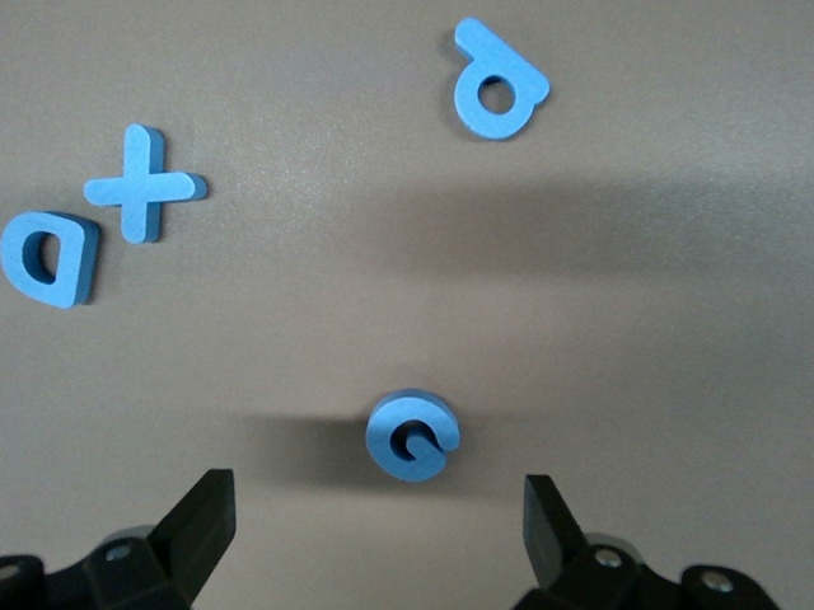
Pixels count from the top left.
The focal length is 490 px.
(1) Still short of the blue letter at 64,289 after the jaws advance 21 mm straight ahead?
(a) Yes
(b) No
Solution: (b)
(2) In which direction and by how much should the end effector translate sideways to align with the blue letter at 64,289?
(a) 110 mm right
(b) 110 mm left
Solution: (b)
